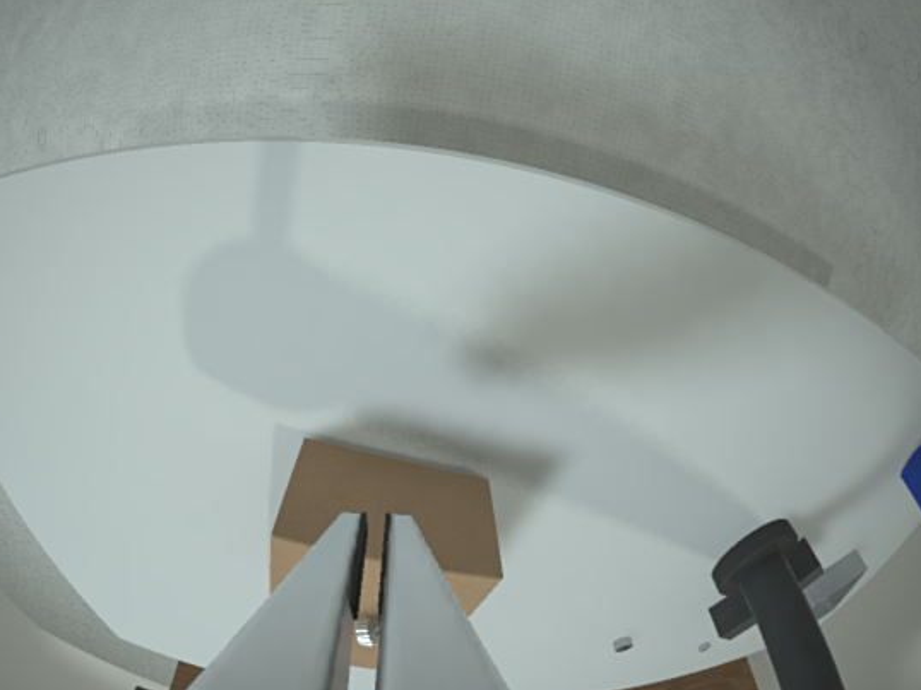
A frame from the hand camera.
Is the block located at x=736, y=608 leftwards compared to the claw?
Nope
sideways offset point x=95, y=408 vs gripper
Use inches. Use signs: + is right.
-6.8
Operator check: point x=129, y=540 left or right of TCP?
left
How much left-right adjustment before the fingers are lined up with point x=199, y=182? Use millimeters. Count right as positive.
-71
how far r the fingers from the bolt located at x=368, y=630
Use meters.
0.079
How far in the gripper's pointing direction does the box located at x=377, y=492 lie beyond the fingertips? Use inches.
1.7
